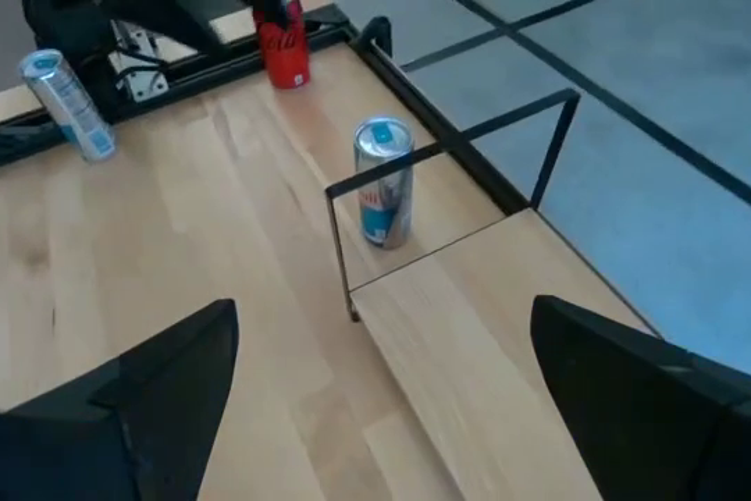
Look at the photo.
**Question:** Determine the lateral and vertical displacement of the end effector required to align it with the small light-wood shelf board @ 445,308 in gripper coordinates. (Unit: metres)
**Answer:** 0.078 m right, 0.123 m down

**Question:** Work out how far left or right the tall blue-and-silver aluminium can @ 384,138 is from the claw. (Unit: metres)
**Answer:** 0.026 m right

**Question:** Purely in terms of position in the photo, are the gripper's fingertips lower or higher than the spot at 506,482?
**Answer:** Higher

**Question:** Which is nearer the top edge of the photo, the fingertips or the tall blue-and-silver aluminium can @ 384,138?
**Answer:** The tall blue-and-silver aluminium can @ 384,138

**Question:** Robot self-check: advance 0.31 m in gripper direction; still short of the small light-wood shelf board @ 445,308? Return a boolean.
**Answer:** False

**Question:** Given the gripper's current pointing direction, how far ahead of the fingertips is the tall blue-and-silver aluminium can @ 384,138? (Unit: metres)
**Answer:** 0.295 m

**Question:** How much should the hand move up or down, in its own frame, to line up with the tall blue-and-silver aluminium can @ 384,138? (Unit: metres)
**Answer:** 0.011 m up

